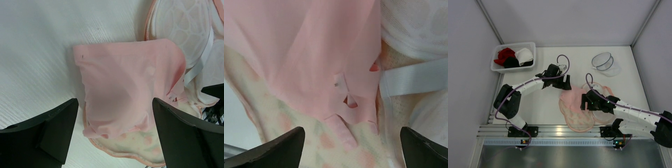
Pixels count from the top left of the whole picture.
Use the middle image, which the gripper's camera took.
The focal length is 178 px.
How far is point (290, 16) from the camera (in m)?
0.175
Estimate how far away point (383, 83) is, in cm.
17.8
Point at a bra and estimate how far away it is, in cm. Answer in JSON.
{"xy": [302, 49], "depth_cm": 18.5}
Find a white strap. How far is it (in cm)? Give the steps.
Location: (438, 72)
Edge pixels: (439, 59), (446, 88)
Size in the image = √((446 − 439)² + (88 − 59)²) = 30 px
Real size ≈ 2.8 cm
Depth = focal length × real size ÷ size in the image = 178 × 2.8 ÷ 30 = 16.6 cm
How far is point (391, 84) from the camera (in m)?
0.177
